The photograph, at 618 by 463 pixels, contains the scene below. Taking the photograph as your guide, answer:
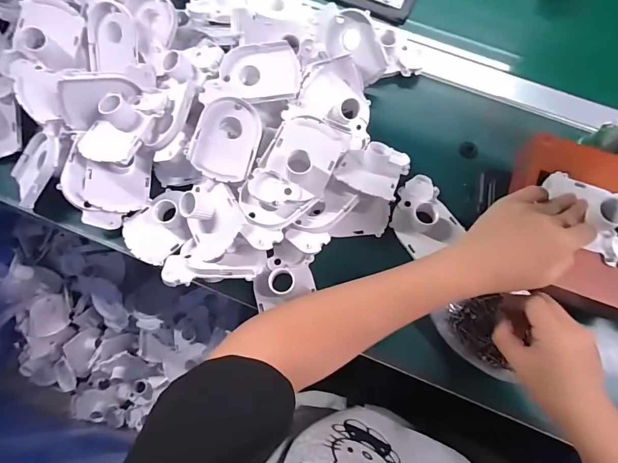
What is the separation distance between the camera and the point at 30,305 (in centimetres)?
74.9

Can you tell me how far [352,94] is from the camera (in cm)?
44.4

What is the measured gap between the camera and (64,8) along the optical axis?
44.0 centimetres

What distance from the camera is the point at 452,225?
1.394 feet

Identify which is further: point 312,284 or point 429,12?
point 429,12

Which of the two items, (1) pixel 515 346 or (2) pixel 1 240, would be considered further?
(2) pixel 1 240

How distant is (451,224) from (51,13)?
511mm

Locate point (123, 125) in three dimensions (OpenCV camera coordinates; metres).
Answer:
(-0.199, -0.114, 0.409)

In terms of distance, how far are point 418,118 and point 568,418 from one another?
353 mm

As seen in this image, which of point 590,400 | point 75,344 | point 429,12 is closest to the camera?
point 590,400

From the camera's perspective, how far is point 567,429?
1.028 ft

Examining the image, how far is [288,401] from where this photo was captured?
0.313m

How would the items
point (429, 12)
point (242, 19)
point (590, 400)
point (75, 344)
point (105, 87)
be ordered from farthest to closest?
point (75, 344) > point (429, 12) > point (242, 19) > point (105, 87) > point (590, 400)

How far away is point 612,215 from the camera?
346mm

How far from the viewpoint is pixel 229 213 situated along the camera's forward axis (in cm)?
38.5

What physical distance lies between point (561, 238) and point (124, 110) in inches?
16.97

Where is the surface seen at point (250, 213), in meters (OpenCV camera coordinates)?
(-0.059, -0.018, 0.388)

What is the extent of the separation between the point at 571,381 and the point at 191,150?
1.292ft

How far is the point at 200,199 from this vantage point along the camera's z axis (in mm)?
408

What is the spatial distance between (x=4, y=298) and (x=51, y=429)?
0.287 metres

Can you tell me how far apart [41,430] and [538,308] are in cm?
89.1

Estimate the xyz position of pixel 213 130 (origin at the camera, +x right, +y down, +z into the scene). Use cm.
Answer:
(-9.9, -10.4, 39.2)

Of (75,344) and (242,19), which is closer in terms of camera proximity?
(242,19)
